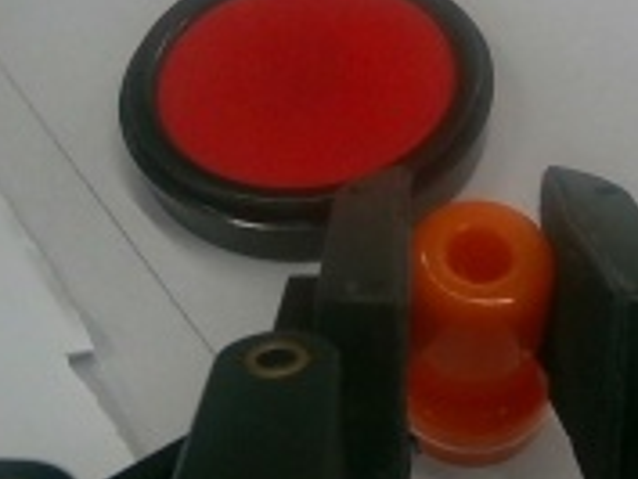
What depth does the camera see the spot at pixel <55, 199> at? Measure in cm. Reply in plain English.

The camera sees the spot at pixel <55, 199> at a depth of 15.2 centimeters.

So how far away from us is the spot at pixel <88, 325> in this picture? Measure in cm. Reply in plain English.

The distance from the camera to the spot at pixel <88, 325> is 13.6 centimeters.

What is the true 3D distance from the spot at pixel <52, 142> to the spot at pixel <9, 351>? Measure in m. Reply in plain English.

The distance of the spot at pixel <52, 142> from the spot at pixel <9, 351> is about 0.045 meters.

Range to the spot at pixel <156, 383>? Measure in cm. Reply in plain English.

The range from the camera to the spot at pixel <156, 383> is 12.8 centimeters.

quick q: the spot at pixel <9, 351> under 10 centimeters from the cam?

no

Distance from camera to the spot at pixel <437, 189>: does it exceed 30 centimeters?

no

